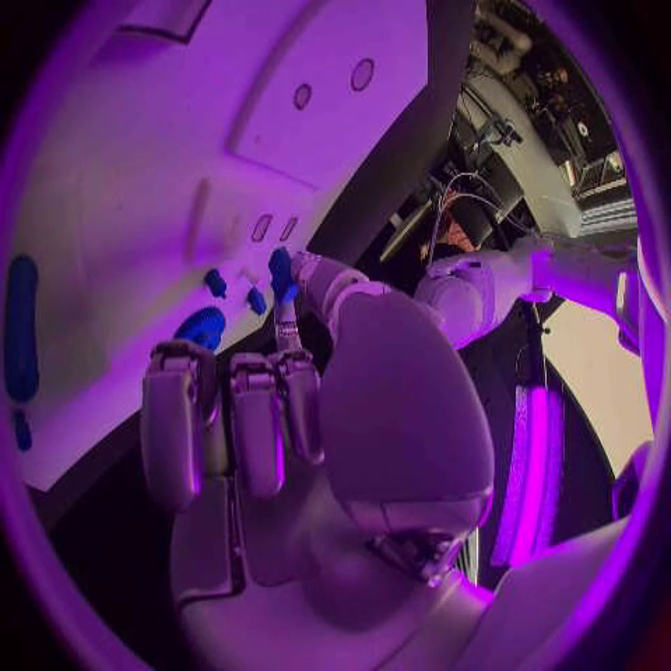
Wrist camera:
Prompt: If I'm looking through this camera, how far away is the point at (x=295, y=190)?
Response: 13.9 centimeters, roughly.

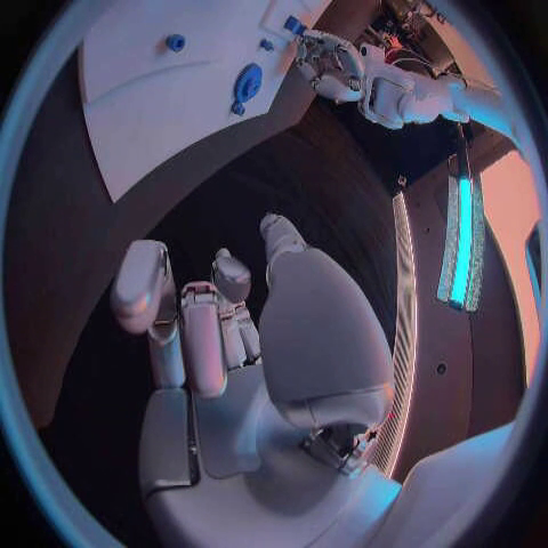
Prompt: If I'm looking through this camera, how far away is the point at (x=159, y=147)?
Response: 14.8 centimeters, roughly.

